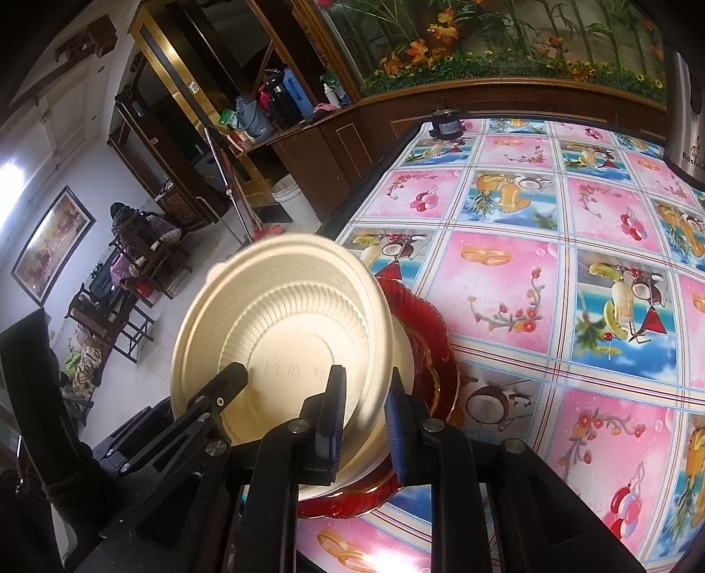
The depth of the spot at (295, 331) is 17.8 centimeters.
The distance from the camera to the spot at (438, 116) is 41.3 centimeters.
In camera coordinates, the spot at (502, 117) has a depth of 42.8 centimeters.
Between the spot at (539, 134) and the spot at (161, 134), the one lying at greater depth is the spot at (161, 134).
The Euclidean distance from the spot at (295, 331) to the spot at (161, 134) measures 391.5 centimeters.
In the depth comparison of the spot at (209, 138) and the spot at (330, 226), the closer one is the spot at (330, 226).
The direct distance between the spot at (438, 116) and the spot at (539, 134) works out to 20.3 centimeters.
